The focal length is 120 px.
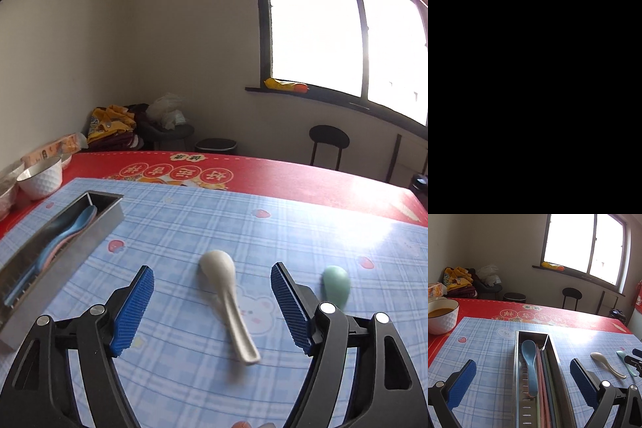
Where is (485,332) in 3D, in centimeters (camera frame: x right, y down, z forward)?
(-15.0, 3.4, 32.8)

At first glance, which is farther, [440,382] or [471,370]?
[471,370]

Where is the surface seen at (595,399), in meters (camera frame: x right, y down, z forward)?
(0.043, 0.052, 0.057)

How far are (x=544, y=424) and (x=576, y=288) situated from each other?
1415 mm

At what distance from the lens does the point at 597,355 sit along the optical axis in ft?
1.009

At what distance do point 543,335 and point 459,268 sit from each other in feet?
2.878

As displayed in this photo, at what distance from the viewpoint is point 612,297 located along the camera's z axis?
4.799 ft

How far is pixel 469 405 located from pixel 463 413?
20 mm

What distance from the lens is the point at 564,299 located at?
1.310 metres

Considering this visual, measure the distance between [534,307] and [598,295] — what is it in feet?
4.124

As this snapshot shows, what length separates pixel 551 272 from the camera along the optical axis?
1.212 m

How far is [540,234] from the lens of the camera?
1.004 metres

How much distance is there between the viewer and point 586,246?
1221 mm

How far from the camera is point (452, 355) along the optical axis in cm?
21.6

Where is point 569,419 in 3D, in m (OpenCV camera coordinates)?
(0.058, 0.147, 0.125)

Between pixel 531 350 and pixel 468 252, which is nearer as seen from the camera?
pixel 531 350

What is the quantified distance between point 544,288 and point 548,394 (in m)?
1.199

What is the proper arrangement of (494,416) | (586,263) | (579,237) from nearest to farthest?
(494,416) → (579,237) → (586,263)

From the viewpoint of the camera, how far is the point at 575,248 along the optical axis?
122.6 centimetres

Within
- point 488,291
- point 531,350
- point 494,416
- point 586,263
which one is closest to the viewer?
point 494,416

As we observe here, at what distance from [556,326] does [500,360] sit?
0.867ft

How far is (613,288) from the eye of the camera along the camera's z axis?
1511mm

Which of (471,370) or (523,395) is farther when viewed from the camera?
(523,395)
